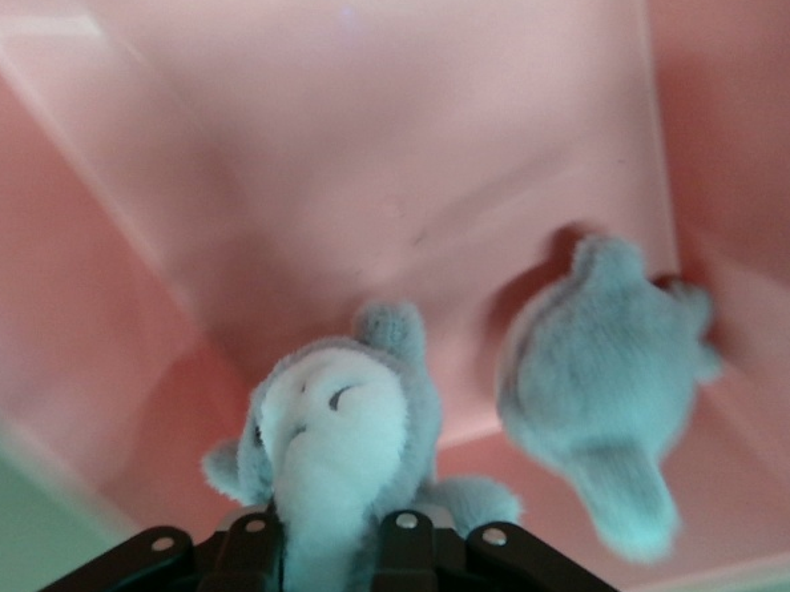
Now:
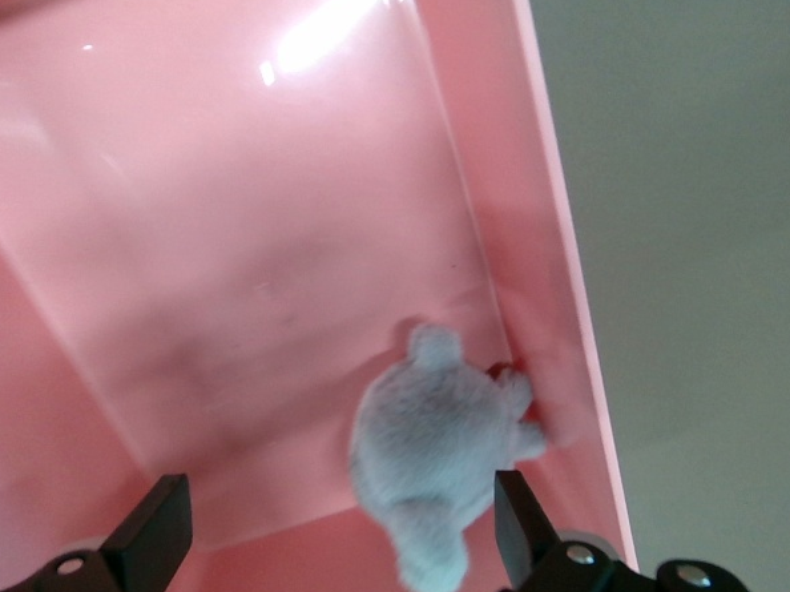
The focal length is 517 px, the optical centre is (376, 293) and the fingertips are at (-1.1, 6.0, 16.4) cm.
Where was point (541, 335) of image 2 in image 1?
[754, 241]
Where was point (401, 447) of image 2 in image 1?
[588, 387]
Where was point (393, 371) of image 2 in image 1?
[557, 293]
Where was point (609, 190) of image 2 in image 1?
out of view
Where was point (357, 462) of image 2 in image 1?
[518, 399]
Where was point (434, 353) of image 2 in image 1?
[612, 272]
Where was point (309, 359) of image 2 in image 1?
[443, 281]
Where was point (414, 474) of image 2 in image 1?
[604, 417]
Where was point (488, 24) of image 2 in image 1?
out of view
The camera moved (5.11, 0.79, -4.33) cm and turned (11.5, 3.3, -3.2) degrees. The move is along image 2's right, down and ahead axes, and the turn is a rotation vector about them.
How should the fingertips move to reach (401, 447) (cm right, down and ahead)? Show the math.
Same point in image 1: (588, 387)
Lens distortion: small
Without the rotation = (588, 387) rotated by (-11.5, -3.3, 3.2) degrees = (557, 508)
Disparity in x = 557 - 401 = 156 px
Pixels from centre = 557 - 376 = 181 px
Depth = (focal length · move right - pixels from centre · move ahead) / disparity = (517 · 5.11 - 181 · (-4.33)) / 156 = (2641.87 - (-783.73)) / 156 = 3425.6 / 156 = 22.0 cm
Right of the camera = (x - centre x) · depth / focal length = (401 - 376) · 22.0 / 517 = 1.1 cm
Down from the camera = (y - centre y) · depth / focal length = (447 - 293) · 22.0 / 517 = 6.6 cm
From the fingertips = (right, down, depth) - fingertips = (1.1, 6.6, 22.0) - (-1.1, 6.0, 16.4) = (2.2, 0.6, 5.6) cm
Is that point where the fingertips would close? no
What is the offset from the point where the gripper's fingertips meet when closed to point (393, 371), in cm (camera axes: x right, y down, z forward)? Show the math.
Same point in image 1: (557, 293)
Lens distortion: small
Without the rotation = (557, 293) rotated by (-11.5, -3.3, 3.2) degrees = (525, 407)
Disparity in x = 525 - 393 = 132 px
Pixels from centre = 525 - 376 = 149 px
Depth = (focal length · move right - pixels from centre · move ahead) / disparity = (517 · 5.11 - 149 · (-4.33)) / 132 = (2641.87 - (-645.17)) / 132 = 3287.04 / 132 = 24.9 cm
Right of the camera = (x - centre x) · depth / focal length = (393 - 376) · 24.9 / 517 = 0.8 cm
Down from the camera = (y - centre y) · depth / focal length = (371 - 293) · 24.9 / 517 = 3.8 cm
From the fingertips = (right, down, depth) - fingertips = (0.8, 3.8, 24.9) - (-1.1, 6.0, 16.4) = (1.9, -2.2, 8.5) cm
Is that point where the fingertips would close? no
